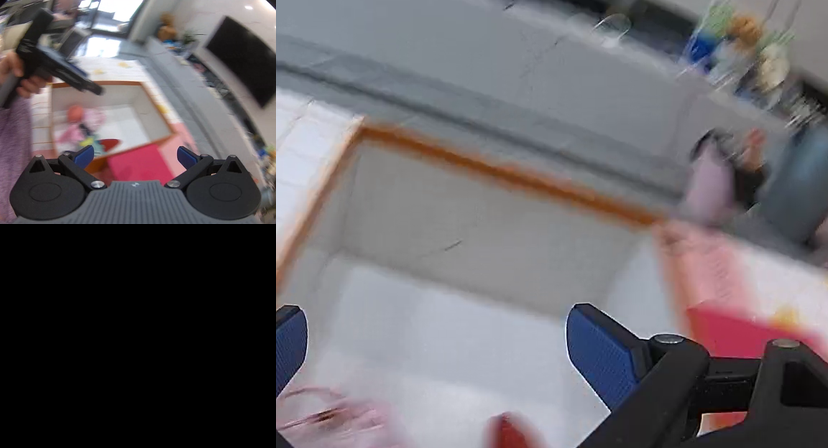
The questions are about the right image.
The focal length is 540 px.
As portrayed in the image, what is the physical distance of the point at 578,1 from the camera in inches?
70.22

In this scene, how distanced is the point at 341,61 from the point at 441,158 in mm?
1416

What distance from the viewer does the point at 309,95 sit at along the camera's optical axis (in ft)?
4.360

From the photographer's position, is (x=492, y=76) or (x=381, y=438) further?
(x=492, y=76)

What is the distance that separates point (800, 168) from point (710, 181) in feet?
1.471

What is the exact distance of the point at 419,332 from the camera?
0.343 m

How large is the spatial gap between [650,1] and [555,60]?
1.528 ft

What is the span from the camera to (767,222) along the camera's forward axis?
185.2cm

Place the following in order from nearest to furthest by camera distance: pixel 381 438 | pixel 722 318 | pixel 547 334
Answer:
pixel 381 438
pixel 722 318
pixel 547 334

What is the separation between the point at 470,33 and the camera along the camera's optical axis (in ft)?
5.154

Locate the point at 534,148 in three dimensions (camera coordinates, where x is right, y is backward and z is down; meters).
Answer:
(-0.050, -1.576, -0.219)

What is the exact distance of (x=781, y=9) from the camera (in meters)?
1.805

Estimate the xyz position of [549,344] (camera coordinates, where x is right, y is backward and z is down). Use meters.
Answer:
(-0.001, -0.382, 0.086)

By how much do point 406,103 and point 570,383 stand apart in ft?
4.253

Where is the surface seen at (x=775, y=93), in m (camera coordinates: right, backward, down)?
(0.863, -1.875, -0.465)

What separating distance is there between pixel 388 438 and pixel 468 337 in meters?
0.120

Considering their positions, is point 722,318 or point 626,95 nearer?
point 722,318

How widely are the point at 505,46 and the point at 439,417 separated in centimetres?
146.2

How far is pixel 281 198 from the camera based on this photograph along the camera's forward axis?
383 mm

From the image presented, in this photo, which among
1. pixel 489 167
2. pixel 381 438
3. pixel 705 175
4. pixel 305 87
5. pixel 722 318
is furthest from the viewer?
pixel 705 175

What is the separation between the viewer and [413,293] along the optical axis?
14.47 inches

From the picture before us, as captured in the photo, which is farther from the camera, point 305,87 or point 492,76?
point 492,76

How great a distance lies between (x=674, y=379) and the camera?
0.090m
